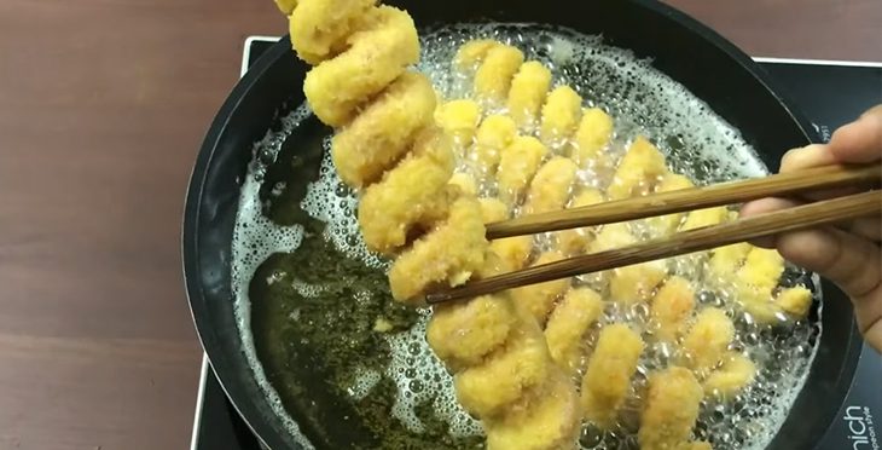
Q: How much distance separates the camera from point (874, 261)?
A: approximately 489 mm
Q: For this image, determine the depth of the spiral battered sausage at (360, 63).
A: approximately 449 mm
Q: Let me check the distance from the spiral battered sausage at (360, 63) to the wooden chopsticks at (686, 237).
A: approximately 130 mm
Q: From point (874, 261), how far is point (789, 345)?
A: approximately 114 mm
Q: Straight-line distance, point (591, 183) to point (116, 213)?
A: approximately 231 mm
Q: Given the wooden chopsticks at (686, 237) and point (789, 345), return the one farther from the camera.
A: point (789, 345)
